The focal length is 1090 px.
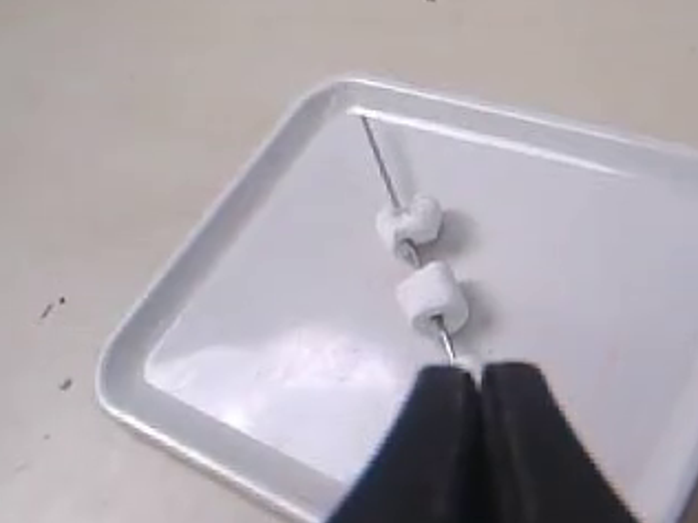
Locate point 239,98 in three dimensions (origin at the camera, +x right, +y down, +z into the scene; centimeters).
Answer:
(-5.7, -8.6, 57.9)

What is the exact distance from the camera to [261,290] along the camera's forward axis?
1.591ft

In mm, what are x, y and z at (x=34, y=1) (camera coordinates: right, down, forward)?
(-205, -172, 736)

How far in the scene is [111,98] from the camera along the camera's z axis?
2.063 feet

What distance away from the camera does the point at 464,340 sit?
42.2 cm

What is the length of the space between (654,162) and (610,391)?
0.10 metres

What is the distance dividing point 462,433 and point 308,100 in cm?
44.5

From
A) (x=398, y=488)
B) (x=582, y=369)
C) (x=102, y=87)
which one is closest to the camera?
(x=398, y=488)

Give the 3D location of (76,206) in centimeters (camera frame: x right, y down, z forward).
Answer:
(-13.8, -2.9, 58.1)

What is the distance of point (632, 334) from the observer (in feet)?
1.28

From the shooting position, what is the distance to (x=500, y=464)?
9.4 centimetres

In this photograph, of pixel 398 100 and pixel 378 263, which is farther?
pixel 398 100

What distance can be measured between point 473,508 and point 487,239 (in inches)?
14.07

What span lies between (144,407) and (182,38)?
0.25 metres

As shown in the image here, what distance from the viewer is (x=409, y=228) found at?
44.9 centimetres

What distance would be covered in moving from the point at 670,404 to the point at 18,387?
0.29m

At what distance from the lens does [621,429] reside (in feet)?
1.22

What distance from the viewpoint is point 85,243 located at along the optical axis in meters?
0.56

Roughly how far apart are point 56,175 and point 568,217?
0.978 feet

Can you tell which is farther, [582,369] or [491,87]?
[491,87]

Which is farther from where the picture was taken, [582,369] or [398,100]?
[398,100]

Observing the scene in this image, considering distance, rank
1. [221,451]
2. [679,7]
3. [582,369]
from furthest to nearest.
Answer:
[679,7] > [221,451] > [582,369]

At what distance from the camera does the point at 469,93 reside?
50.7 cm
